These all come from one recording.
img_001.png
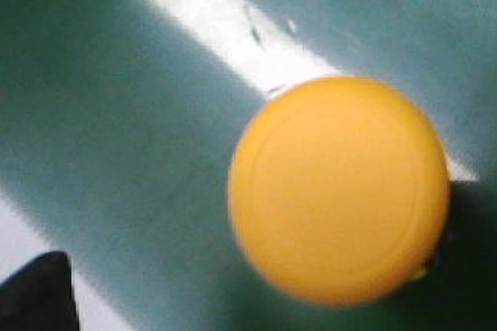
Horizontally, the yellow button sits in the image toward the right.
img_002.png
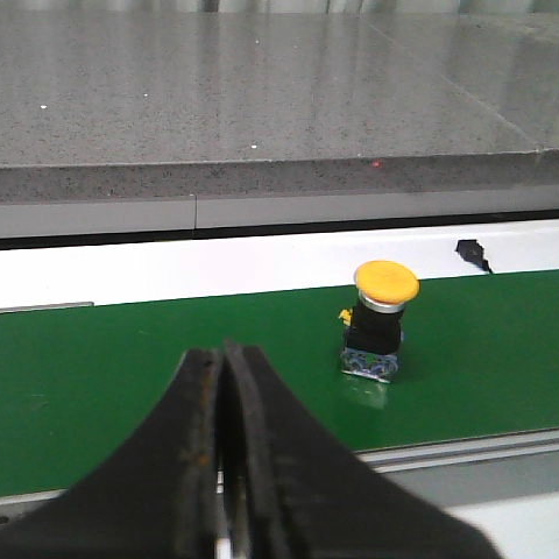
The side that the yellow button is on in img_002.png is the right.
